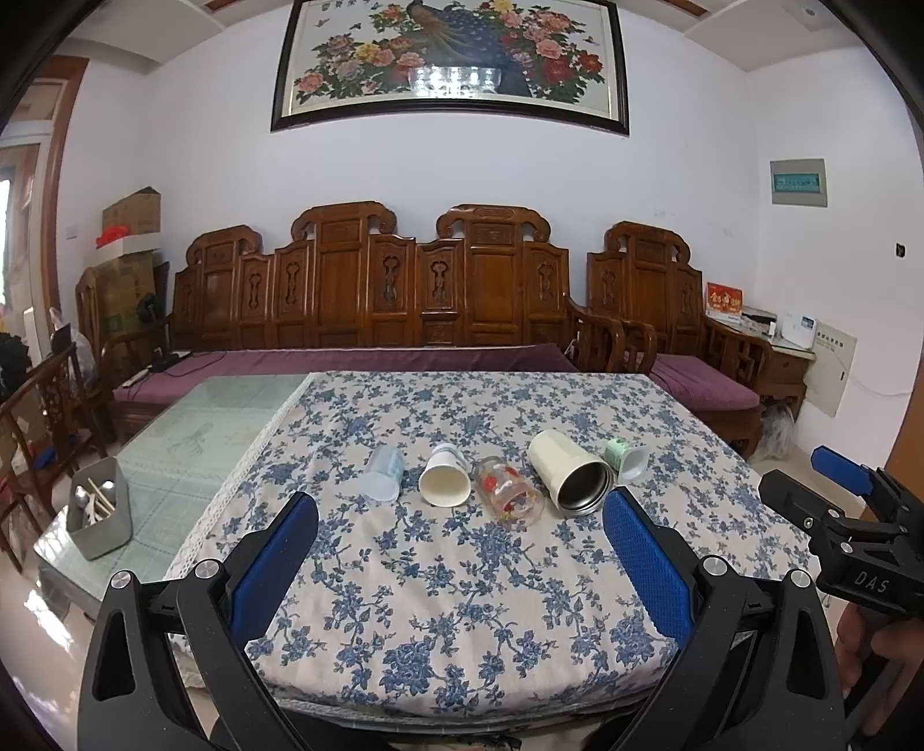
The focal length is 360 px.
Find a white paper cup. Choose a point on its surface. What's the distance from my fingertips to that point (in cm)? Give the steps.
Where the fingertips would meet: at (460, 485), depth ≈ 13.1 cm
White paper cup: at (444, 483), depth ≈ 47.7 cm
Forward = object depth - fingertip depth = 47.7 - 13.1 = 34.6 cm
Right of the fingertips ≈ -2.3 cm
Down from the fingertips ≈ 9.0 cm
Straight-line distance = √(forward² + right² + down²) = √(34.6² + (-2.3)² + 9.0²) = 35.8 cm
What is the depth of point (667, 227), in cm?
149.1
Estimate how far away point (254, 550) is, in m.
0.075
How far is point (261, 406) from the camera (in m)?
0.747
